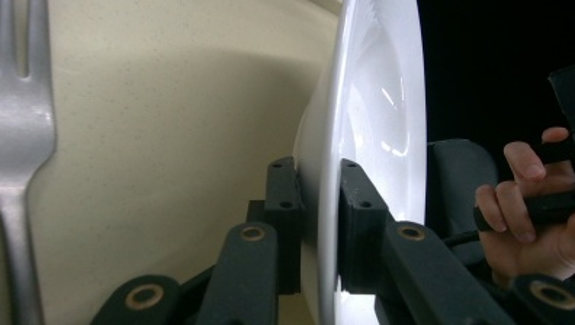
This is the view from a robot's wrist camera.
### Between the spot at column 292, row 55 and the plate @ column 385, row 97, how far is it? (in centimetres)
6.3

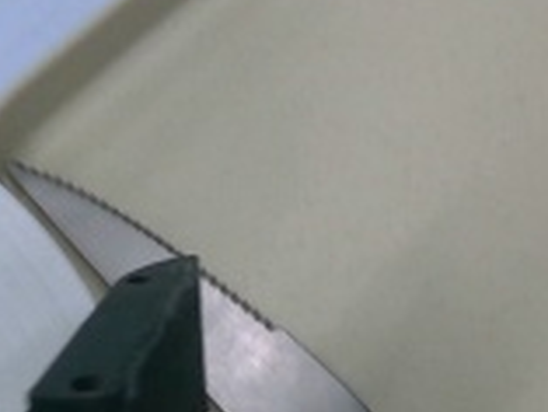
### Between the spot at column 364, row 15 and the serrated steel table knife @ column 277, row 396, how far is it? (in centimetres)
9.5

